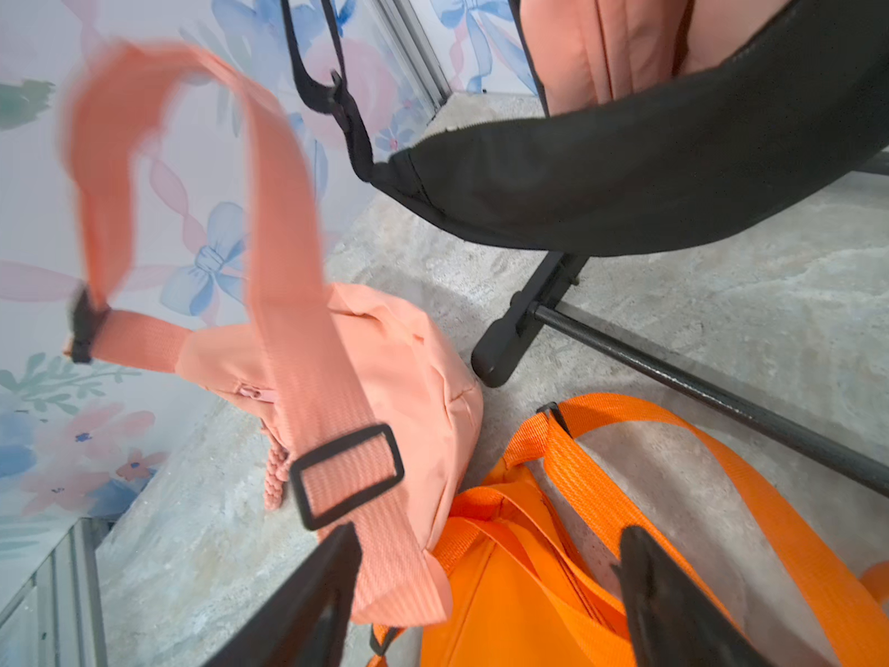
<question>What left-right shift would put the TCP in line with the orange bag at pixel (x=521, y=613)? Use inches. Just the number. Use signs: + is right.</question>
<answer>0.6</answer>
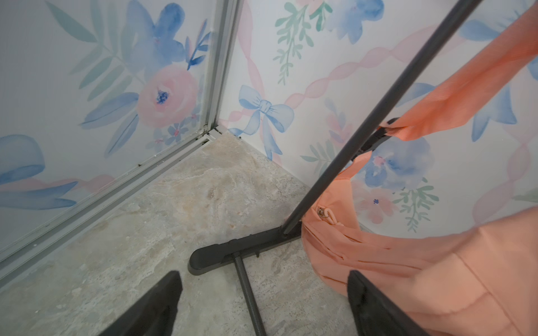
<question>What left-right shift would put the TCP in line with the low crossbar at pixel (x=248, y=291)? Use inches. Just the number. Count right as positive.</question>
<answer>-0.9</answer>
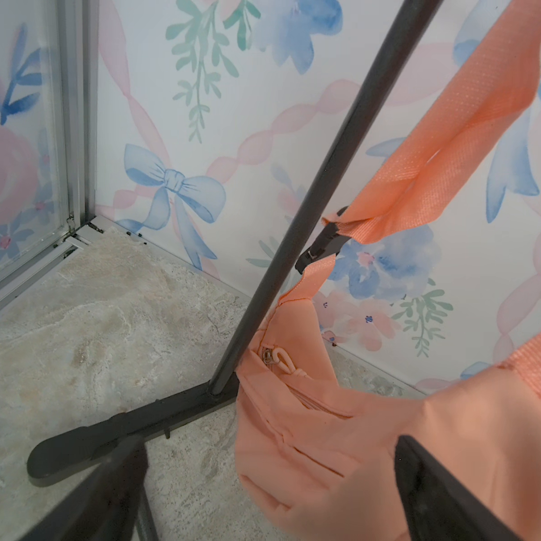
<question>What left-right shift would put the TCP in line with the rack post at pixel (x=318, y=210)? Use inches. Just the number. Count right as positive.</question>
<answer>1.1</answer>
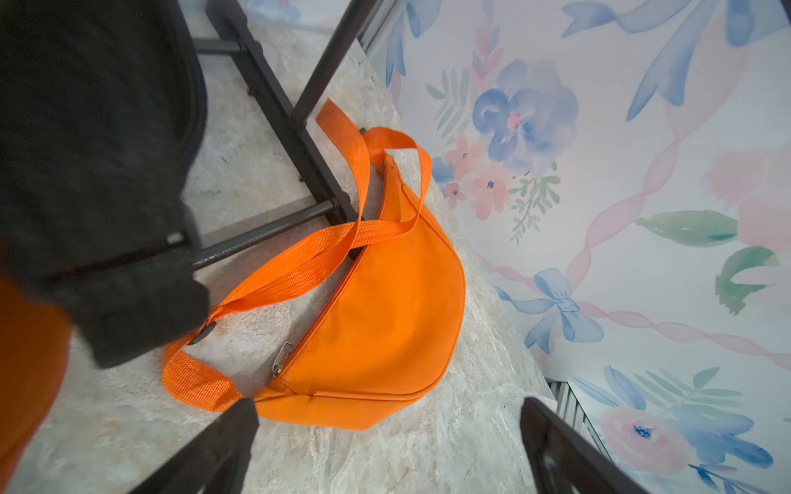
<question>What left-right shift would put the TCP in line with the bag at pixel (x=375, y=307)? Use inches. Just the number. Positive means right.</question>
<answer>-0.6</answer>
